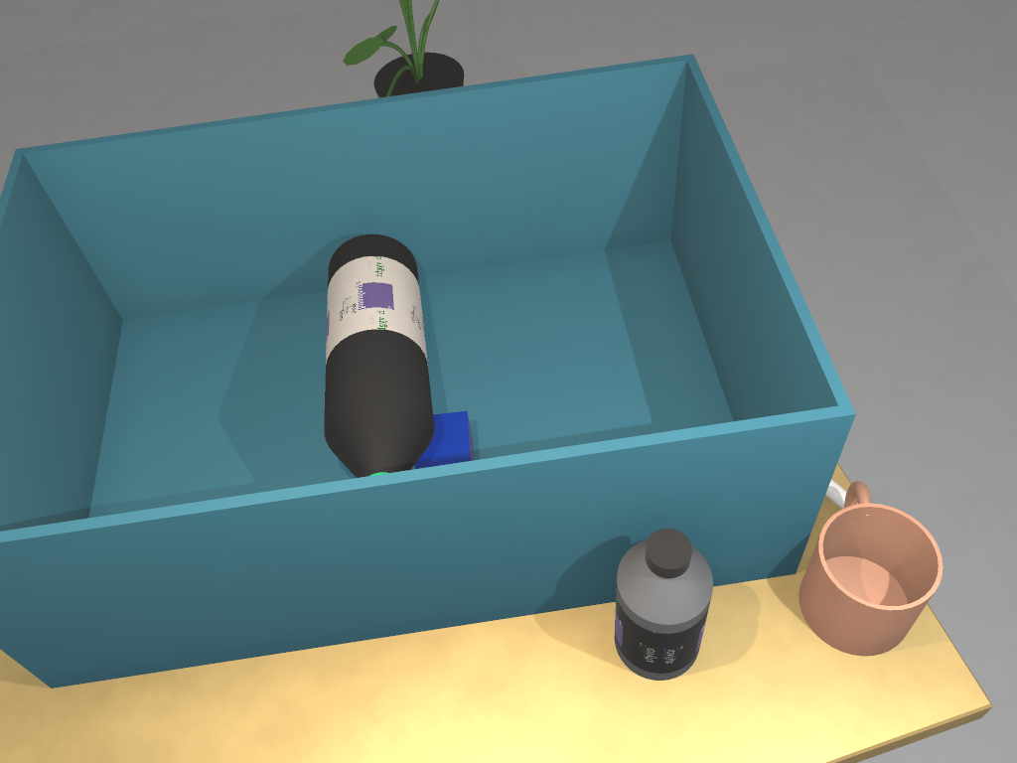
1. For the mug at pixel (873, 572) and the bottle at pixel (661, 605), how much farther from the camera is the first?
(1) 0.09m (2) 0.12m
(2)
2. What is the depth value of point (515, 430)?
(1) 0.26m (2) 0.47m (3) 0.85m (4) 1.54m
(3)
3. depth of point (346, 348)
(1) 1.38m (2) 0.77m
(2)
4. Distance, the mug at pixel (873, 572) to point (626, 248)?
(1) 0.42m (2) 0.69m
(1)
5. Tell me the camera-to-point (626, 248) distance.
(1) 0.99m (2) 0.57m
(1)
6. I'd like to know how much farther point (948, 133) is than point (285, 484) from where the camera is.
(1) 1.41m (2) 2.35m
(1)
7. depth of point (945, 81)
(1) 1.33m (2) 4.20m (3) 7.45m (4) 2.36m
(4)
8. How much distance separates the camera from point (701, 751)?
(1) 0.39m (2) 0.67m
(2)
